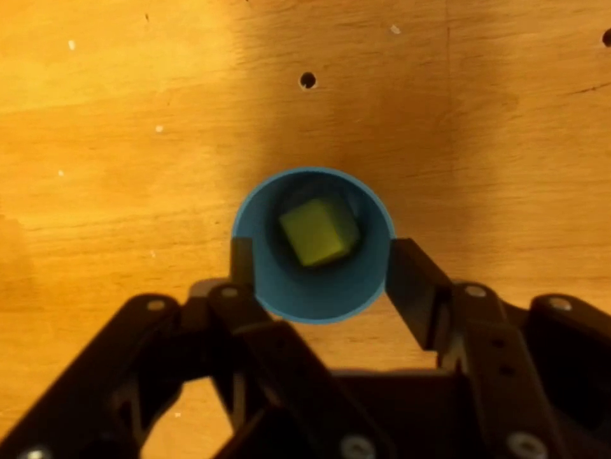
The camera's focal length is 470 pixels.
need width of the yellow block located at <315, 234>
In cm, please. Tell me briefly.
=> Around 4.1 centimetres, I'd say.
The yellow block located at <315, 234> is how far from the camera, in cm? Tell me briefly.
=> Its depth is about 28.0 centimetres.
